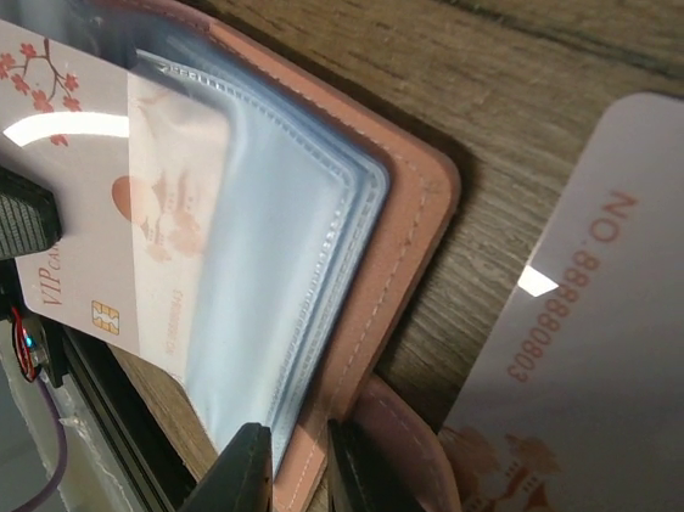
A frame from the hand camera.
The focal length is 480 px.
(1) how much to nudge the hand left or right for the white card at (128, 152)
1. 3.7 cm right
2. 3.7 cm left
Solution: 2.
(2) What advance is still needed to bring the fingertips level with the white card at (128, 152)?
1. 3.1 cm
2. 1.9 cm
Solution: 1.
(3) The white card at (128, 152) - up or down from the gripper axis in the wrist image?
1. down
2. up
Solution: 2.
